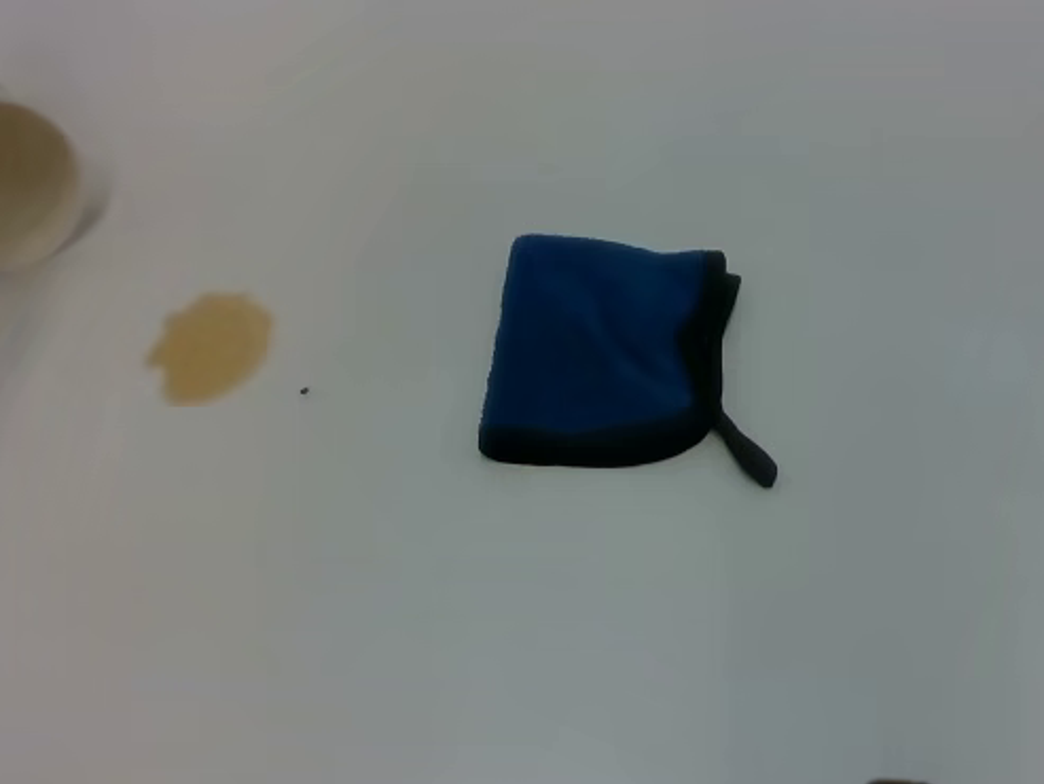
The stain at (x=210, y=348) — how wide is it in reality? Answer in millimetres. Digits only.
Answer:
56
